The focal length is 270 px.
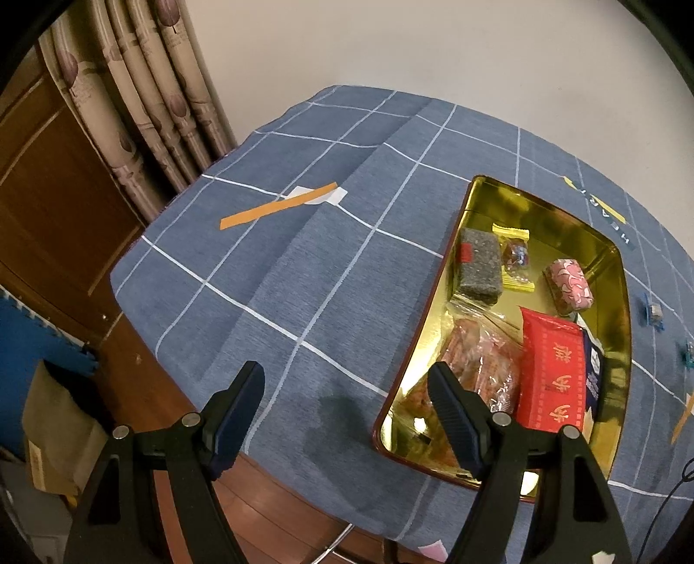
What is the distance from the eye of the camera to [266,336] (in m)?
0.192

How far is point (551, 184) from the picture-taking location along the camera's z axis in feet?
0.875

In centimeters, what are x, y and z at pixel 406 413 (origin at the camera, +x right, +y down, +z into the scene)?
(3.8, 7.5, 15.4)

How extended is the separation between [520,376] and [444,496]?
94mm

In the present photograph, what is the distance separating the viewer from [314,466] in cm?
15.2

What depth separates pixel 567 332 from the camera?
5.34 inches

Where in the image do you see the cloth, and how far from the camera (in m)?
(277, 206), 0.271 m

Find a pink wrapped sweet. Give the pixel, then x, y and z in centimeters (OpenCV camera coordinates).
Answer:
[568,284], at (19.2, -0.9, 17.1)

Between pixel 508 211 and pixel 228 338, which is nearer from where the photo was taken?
pixel 228 338

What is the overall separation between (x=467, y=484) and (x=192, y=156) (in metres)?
1.036

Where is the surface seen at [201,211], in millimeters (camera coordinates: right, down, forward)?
(-180, -104, 286)

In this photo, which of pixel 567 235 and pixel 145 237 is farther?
pixel 145 237

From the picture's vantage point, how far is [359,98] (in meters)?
0.407

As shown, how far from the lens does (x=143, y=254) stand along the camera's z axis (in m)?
0.263

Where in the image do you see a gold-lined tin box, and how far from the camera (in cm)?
(477, 191), 21.5 cm

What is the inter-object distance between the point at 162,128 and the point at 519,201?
917 mm

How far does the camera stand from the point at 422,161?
0.292m

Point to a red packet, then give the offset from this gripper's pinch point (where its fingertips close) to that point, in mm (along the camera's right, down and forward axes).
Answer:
[551,372], offset (126, 13, -8)

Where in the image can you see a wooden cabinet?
(47,195)

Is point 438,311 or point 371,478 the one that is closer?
point 371,478

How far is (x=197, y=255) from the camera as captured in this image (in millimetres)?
251

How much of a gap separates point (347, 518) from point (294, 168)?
360 millimetres

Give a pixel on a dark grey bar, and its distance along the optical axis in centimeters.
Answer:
(477, 264), 18.3 centimeters
